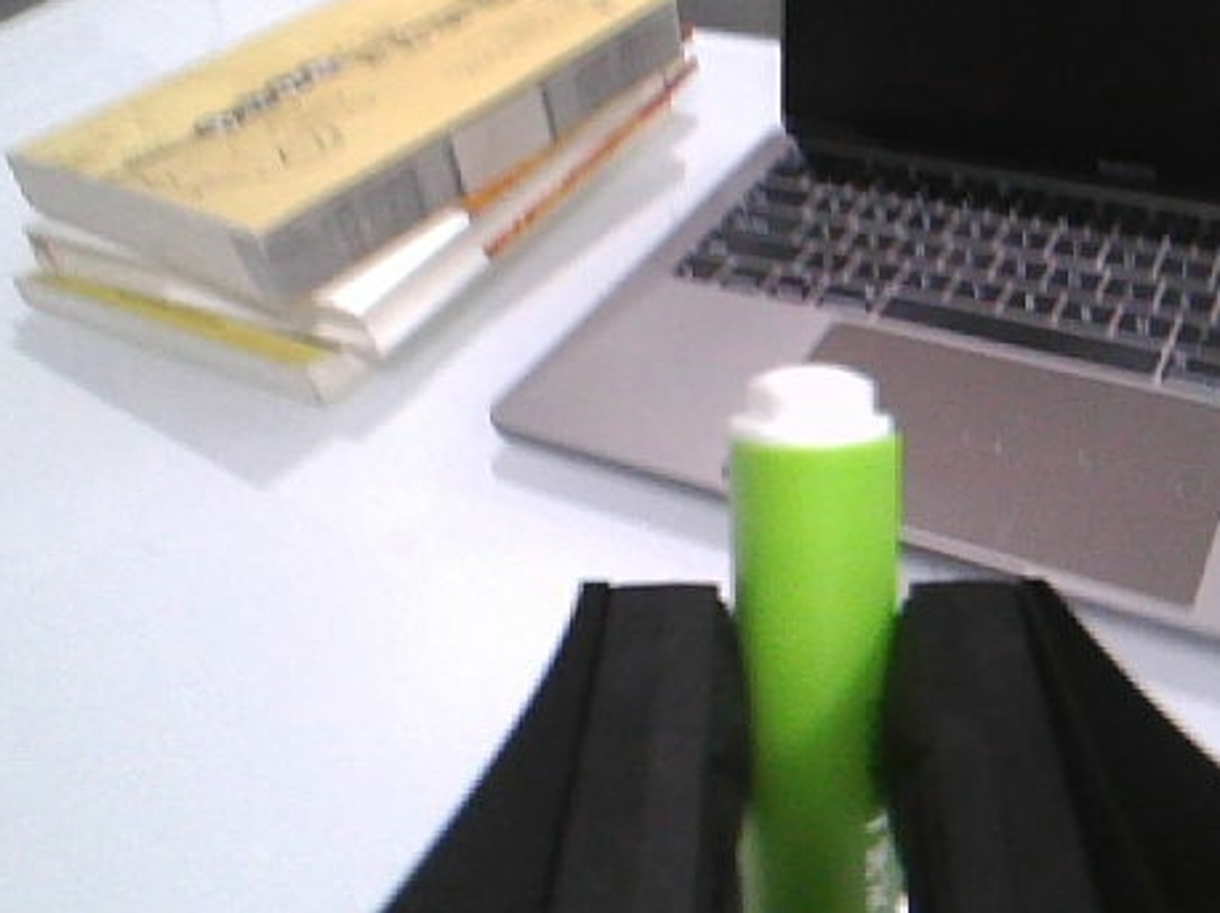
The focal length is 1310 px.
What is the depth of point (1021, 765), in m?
0.09
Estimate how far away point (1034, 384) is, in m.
0.41
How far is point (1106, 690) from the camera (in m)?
0.09
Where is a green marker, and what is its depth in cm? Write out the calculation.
Pixel: (816, 496)
Endpoints: (746, 682), (884, 681)
Size in the image = √((884 − 746)² + (682 − 681)²) = 138 px
Real size ≈ 1.1 cm
Depth = focal length × real size ÷ size in the image = 1310 × 1.1 ÷ 138 = 10.4 cm
